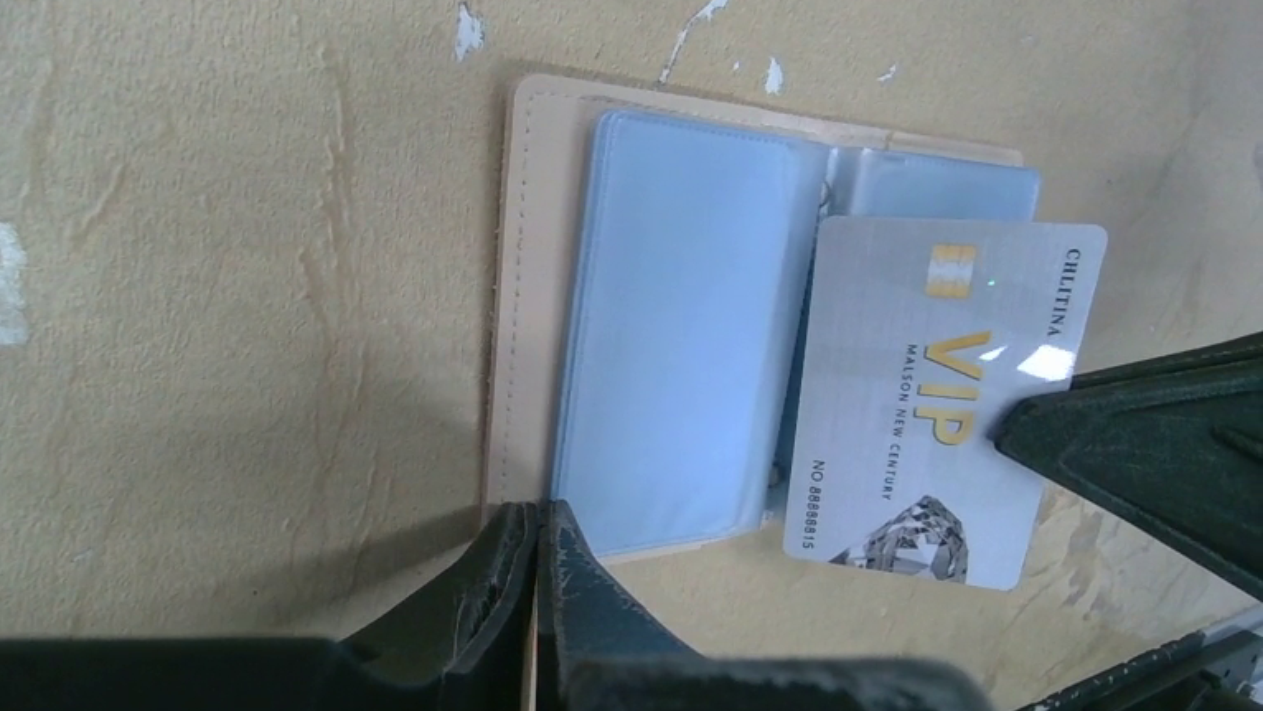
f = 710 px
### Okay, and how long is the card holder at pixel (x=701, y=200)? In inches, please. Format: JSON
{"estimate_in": 3.7}

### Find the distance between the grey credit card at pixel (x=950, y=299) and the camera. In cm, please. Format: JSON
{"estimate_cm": 15.1}

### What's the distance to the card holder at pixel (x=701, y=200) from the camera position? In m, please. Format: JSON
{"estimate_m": 0.147}

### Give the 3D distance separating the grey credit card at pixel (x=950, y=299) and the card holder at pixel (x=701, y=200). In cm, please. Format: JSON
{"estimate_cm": 5.8}

